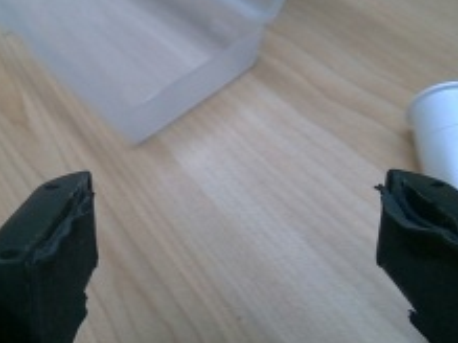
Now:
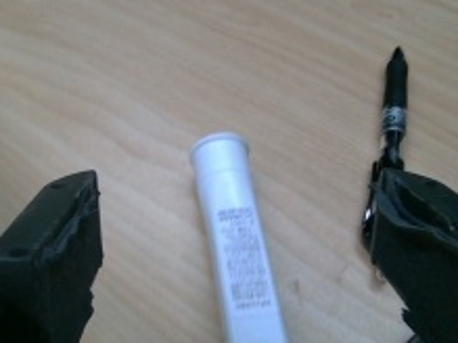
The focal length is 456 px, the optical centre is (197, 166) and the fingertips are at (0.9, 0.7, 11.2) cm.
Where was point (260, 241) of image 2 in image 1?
out of view
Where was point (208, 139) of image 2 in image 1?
[439, 86]
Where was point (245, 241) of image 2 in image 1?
out of view
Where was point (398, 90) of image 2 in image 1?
out of view
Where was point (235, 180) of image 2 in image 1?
out of view
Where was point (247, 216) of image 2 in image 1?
out of view
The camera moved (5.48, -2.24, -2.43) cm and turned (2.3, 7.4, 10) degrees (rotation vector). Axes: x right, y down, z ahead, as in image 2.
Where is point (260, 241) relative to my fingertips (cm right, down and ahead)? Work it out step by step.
Match in image 1: out of view, so can't triangulate
Depth ~ 16.5 cm
Right of the camera = (x - centre x) * depth / focal length = (260 - 197) * 16.5 / 456 = 2.3 cm
Down from the camera = (y - centre y) * depth / focal length = (241 - 166) * 16.5 / 456 = 2.7 cm
From the fingertips = (right, down, depth) - fingertips = (2.3, 2.7, 16.5) - (0.9, 0.7, 11.2) = (1.4, 2.0, 5.3) cm
Between the fingers? no
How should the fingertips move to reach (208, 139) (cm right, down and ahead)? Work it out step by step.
Match in image 1: (439, 86)
Lens distortion: small
Without the rotation = (439, 86) rotated by (-2.3, -7.4, -10) degrees = (352, 75)
Shift in x = 352 - 208 = 144 px
Pixels from centre = 352 - 197 = 155 px
Depth = (focal length * move right - pixels from centre * move ahead) / shift = (456 * 5.48 - 155 * (-2.43)) / 144 = (2498.88 - (-376.65)) / 144 = 2875.53 / 144 = 20.0 cm
Right of the camera = (x - centre x) * depth / focal length = (208 - 197) * 20.0 / 456 = 0.5 cm
Down from the camera = (y - centre y) * depth / focal length = (139 - 166) * 20.0 / 456 = -1.2 cm
From the fingertips = (right, down, depth) - fingertips = (0.5, -1.2, 20.0) - (0.9, 0.7, 11.2) = (-0.4, -1.9, 8.8) cm
Between the fingers? no
